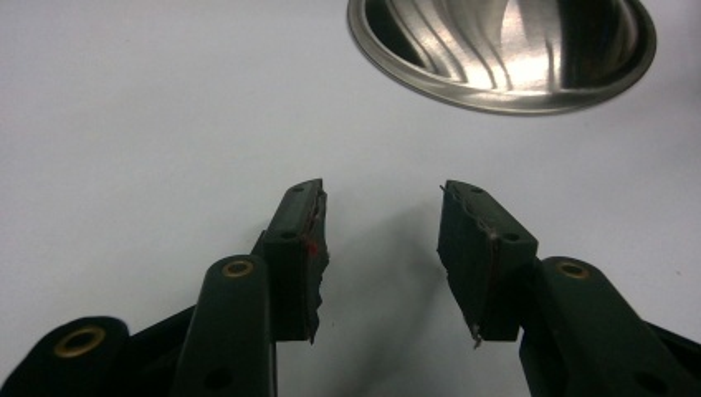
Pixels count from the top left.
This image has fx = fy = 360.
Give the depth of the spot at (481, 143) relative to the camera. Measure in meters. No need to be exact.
0.14 m.
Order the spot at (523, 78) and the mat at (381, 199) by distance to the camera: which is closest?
The mat at (381, 199).
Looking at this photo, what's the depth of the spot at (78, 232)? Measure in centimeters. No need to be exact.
12 cm.
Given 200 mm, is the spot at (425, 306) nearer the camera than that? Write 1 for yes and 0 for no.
1
